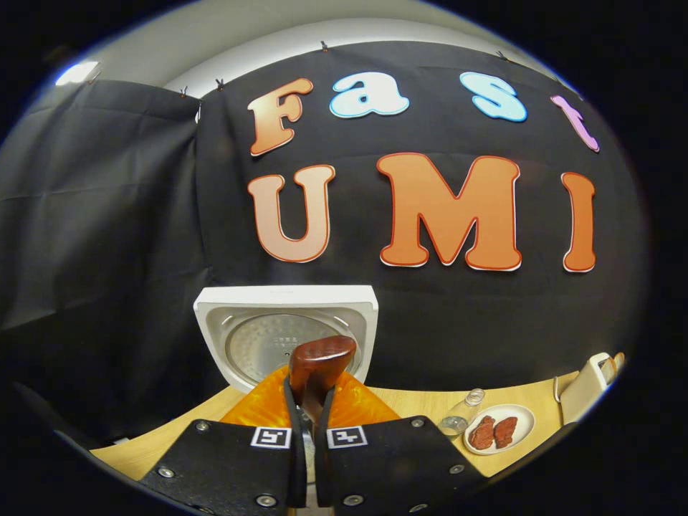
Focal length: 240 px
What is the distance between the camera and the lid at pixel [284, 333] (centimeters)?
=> Around 27.5 centimeters.
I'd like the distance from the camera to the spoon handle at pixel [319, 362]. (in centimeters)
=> I'd estimate 9.6 centimeters.
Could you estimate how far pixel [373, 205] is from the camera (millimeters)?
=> The camera is 577 millimeters from pixel [373, 205].
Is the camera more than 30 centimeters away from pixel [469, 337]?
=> Yes.
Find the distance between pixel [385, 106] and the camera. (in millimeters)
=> About 514 millimeters.
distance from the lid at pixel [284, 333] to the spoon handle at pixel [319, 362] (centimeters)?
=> It's about 19.9 centimeters.
